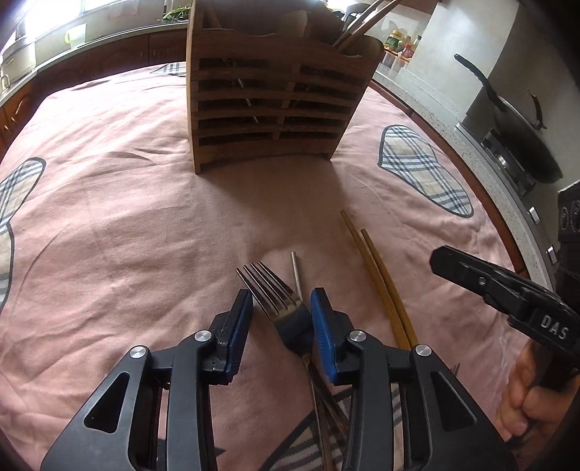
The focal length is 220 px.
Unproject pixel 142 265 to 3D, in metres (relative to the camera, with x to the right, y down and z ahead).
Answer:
(-0.084, 0.017, 0.119)

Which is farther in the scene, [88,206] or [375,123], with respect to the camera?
[375,123]

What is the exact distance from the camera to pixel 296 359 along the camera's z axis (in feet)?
0.37

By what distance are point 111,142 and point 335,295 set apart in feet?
0.82

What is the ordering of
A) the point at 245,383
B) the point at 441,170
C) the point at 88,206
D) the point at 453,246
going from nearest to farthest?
the point at 245,383 < the point at 88,206 < the point at 453,246 < the point at 441,170

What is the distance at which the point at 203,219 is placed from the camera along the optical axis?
147mm

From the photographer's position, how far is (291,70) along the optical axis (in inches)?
4.81

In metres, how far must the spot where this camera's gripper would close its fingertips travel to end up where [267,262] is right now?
0.02

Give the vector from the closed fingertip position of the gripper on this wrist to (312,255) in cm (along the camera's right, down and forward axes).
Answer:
(2.3, -2.3, 2.1)

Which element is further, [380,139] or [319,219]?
[380,139]

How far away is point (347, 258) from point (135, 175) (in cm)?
18.1

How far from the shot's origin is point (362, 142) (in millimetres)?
261

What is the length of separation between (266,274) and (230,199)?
0.06 metres

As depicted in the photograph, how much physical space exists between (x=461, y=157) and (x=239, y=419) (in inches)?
21.04

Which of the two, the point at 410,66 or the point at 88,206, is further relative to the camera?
the point at 410,66

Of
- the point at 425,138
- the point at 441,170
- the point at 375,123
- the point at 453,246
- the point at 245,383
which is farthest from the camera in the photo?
the point at 425,138

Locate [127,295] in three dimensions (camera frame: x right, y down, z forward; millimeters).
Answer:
(-89, 34, 106)

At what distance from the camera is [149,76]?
0.27m

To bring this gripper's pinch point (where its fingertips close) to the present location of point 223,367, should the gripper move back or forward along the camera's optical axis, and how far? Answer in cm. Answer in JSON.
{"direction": "back", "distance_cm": 6.3}

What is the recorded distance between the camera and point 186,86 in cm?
11.9

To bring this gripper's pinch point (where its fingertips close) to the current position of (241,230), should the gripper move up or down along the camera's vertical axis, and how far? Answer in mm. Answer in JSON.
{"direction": "up", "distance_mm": 40}

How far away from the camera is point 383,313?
0.14 meters

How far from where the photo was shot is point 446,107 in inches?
20.81

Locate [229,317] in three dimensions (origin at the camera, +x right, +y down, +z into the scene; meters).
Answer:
(-0.022, 0.036, 0.095)

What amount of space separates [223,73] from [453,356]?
27.6 cm

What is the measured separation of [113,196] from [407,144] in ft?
1.27

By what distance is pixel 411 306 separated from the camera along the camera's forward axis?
0.475 feet
